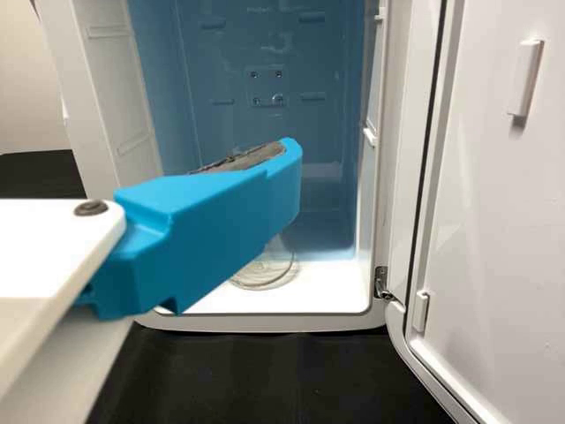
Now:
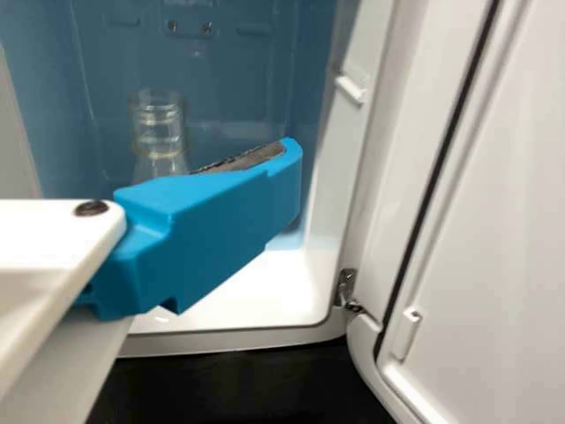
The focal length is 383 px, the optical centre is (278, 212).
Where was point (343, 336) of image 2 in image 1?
[384, 324]
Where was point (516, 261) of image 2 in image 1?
[472, 243]
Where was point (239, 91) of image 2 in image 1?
[305, 141]
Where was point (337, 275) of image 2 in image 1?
[373, 272]
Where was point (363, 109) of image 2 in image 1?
[375, 150]
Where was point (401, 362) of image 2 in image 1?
[422, 335]
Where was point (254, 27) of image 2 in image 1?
[314, 95]
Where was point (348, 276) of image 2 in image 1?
[381, 272]
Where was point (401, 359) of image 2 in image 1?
[421, 333]
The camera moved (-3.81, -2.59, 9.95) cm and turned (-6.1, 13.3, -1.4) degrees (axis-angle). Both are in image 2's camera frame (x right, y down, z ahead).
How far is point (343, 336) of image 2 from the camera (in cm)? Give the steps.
In image 1: (384, 324)
Lens distortion: small
Corrected for the turn = (384, 324) rotated by (6.1, -13.3, 1.4) degrees = (289, 279)
Disparity in y = 279 - 336 = -57 px
Pixels from centre = 279 - 212 = 67 px
Depth = (focal length * move down - pixels from centre * move ahead) / disparity = (383 * (-2.59) - 67 * 9.95) / (-57) = (-991.97 - 666.65) / (-57) = -1658.62 / (-57) = 29.1 cm
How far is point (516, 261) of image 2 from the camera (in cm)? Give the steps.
In image 1: (472, 243)
Lens distortion: small
Corrected for the turn = (472, 243) rotated by (6.1, -13.3, 1.4) degrees = (370, 204)
Disparity in x = 370 - 516 = -146 px
Pixels from centre = 370 - 278 = 92 px
Depth = (focal length * move right - pixels from centre * move ahead) / disparity = (383 * (-3.81) - 92 * 9.95) / (-146) = (-1459.23 - 915.4) / (-146) = -2374.63 / (-146) = 16.3 cm
